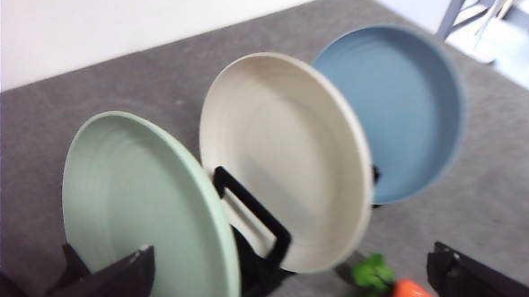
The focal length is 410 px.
Along where the gripper points, the separation between its tips and the rack at (x=281, y=245) is 21.5 cm.
Relative to the jaws, the side-to-side position of the rack at (x=281, y=245) is 1.1 cm left.
The approach depth from the fingertips to the green plate at (x=145, y=229) is about 17.4 cm.
